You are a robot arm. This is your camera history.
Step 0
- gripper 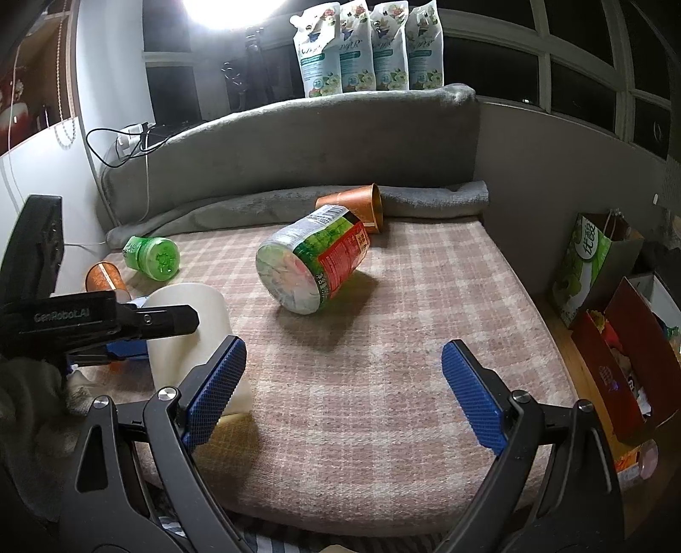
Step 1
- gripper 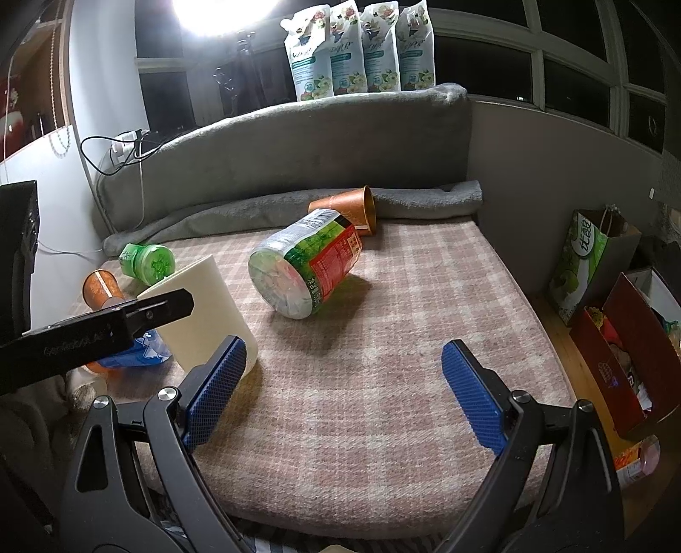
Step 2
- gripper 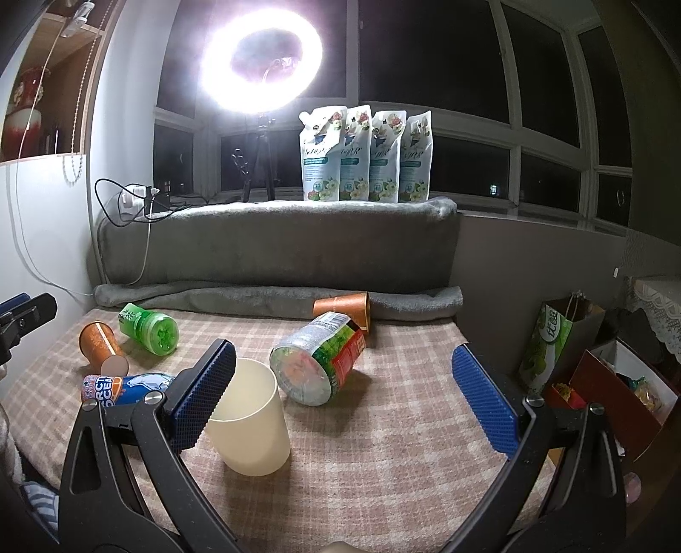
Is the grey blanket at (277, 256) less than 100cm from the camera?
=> Yep.
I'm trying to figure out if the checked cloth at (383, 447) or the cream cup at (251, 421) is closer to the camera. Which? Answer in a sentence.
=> Comparing how far the checked cloth at (383, 447) and the cream cup at (251, 421) are from the camera, the nearer is the cream cup.
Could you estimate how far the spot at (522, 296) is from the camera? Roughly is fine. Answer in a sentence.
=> The camera sees the spot at (522, 296) at a depth of 49cm.
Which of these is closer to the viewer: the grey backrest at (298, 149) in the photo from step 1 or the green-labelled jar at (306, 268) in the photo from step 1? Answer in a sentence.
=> Between the grey backrest at (298, 149) in the photo from step 1 and the green-labelled jar at (306, 268) in the photo from step 1, the lens is nearest to the green-labelled jar.
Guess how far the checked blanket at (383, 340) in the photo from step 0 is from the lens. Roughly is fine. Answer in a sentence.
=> From where the picture was taken, the checked blanket at (383, 340) in the photo from step 0 is about 22cm away.
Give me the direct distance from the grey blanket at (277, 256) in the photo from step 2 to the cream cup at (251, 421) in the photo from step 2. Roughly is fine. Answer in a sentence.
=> The straight-line distance between the grey blanket at (277, 256) in the photo from step 2 and the cream cup at (251, 421) in the photo from step 2 is 35cm.
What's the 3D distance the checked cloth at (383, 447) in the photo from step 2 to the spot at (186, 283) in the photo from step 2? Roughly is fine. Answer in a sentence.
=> Measured point to point, the checked cloth at (383, 447) in the photo from step 2 and the spot at (186, 283) in the photo from step 2 are 47cm apart.
